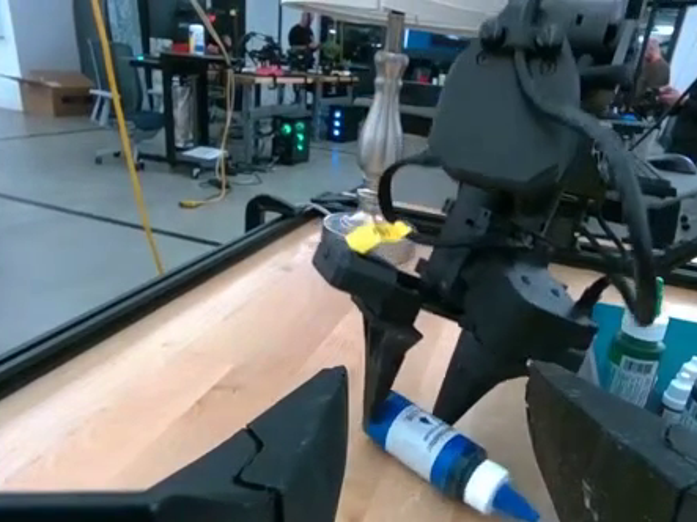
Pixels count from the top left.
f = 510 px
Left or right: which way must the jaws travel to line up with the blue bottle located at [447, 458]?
Right.
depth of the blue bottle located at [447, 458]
11.3 inches.
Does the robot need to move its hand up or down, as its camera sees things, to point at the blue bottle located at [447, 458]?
Down.
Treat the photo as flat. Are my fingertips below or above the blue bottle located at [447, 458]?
Above.
